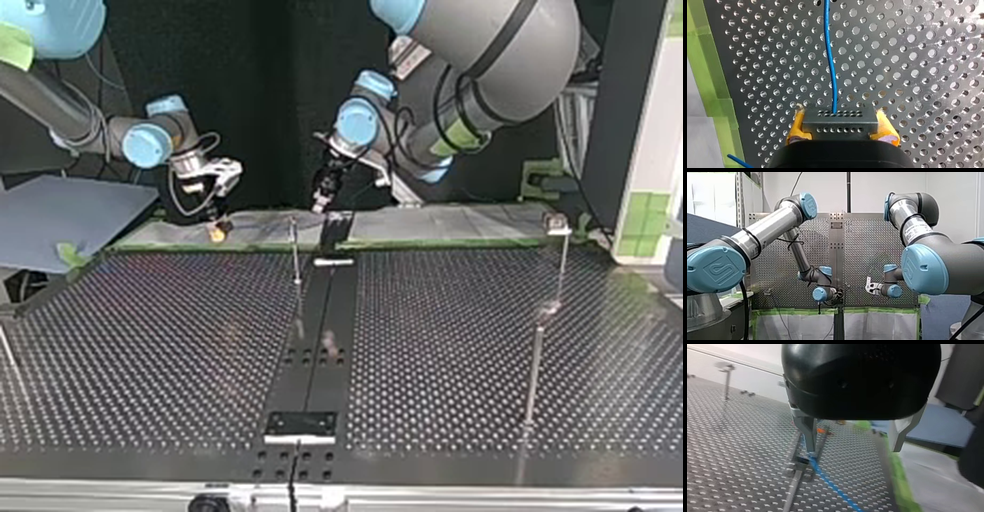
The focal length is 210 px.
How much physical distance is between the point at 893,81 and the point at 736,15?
219mm

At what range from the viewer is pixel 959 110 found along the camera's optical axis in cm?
24.5

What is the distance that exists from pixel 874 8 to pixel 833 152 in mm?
202

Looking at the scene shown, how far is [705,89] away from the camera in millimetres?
312

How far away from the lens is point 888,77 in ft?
0.831

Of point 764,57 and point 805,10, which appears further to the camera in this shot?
point 764,57

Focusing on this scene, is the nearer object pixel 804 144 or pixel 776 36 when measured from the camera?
pixel 804 144

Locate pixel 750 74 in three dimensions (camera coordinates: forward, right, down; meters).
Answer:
(0.291, -0.118, -0.022)

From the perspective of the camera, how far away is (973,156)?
25.4 centimetres

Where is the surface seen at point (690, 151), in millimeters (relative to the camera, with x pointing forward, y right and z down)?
(355, -247, 104)

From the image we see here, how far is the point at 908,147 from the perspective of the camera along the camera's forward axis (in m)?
0.268

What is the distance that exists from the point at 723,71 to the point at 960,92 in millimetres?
307

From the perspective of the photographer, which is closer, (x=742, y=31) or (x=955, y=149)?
(x=955, y=149)

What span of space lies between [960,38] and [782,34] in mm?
207

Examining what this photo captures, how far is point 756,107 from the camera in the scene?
301 mm

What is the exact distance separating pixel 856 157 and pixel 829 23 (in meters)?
0.205

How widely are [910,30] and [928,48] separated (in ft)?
0.095

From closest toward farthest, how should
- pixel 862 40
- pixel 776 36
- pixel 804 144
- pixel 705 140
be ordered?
pixel 804 144, pixel 862 40, pixel 776 36, pixel 705 140

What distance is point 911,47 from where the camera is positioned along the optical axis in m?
0.240

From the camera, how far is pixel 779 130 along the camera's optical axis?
11.89 inches

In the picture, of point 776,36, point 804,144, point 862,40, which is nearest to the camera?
point 804,144

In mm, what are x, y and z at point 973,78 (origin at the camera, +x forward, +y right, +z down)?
(234, 152, -12)

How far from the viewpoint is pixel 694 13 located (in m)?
0.288
